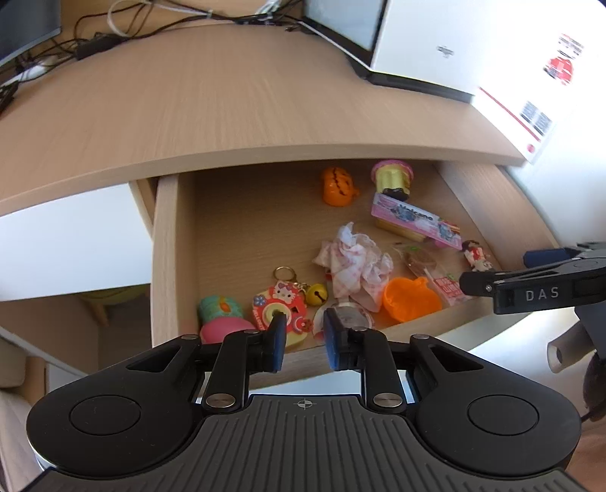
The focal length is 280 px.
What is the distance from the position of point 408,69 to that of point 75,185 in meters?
0.412

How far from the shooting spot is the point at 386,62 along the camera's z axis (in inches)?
11.75

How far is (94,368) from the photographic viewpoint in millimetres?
705

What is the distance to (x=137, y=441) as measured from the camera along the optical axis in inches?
1.57

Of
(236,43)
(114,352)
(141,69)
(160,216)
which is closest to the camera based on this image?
(160,216)

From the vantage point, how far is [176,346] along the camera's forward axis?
8.3 centimetres

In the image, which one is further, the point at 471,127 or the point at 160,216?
the point at 471,127

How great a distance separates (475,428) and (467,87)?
0.478 metres

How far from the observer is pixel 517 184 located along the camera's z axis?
31.6cm

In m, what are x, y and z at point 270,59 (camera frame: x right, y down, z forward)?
(-0.051, -0.272, 0.325)

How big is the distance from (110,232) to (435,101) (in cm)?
44.0

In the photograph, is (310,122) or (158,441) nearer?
(158,441)

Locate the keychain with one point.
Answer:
[280,307]

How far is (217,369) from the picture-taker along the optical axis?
0.072 m

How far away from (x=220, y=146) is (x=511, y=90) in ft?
1.323

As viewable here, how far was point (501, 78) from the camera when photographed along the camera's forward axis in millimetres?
282

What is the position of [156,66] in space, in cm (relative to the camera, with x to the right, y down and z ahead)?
(-21.4, -26.3, 28.9)

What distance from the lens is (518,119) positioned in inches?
11.01
